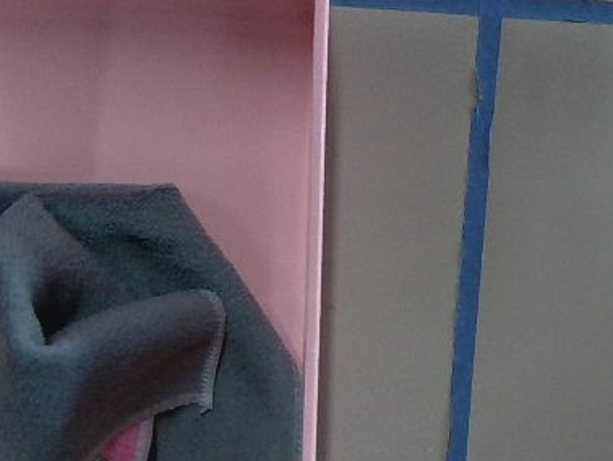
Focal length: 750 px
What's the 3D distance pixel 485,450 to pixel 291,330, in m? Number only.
0.106
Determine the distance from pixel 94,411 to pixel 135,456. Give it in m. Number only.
0.049
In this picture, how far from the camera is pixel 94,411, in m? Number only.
0.292
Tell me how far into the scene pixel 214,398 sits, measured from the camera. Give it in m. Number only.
0.348
